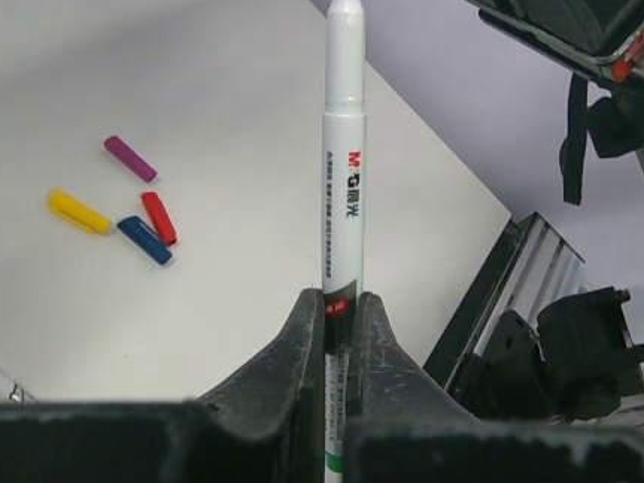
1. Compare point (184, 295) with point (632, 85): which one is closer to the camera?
Point (632, 85)
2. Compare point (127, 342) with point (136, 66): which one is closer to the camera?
Point (127, 342)
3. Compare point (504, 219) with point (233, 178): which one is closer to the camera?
Point (233, 178)
